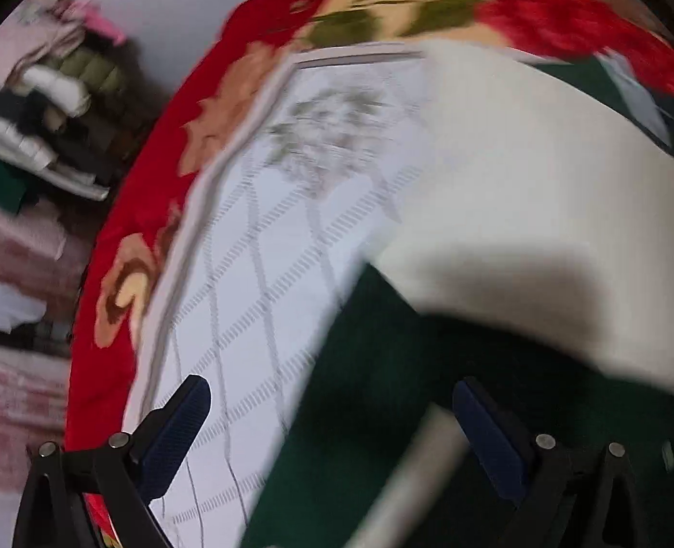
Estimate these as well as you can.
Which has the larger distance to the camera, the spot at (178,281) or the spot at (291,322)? the spot at (178,281)
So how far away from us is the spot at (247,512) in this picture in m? approx. 0.173 m
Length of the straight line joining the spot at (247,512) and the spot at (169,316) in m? approx. 0.202 m
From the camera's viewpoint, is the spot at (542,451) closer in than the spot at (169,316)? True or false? true
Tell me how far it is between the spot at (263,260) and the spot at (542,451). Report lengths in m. approx. 0.223 m
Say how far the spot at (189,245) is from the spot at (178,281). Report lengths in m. approx. 0.040 m
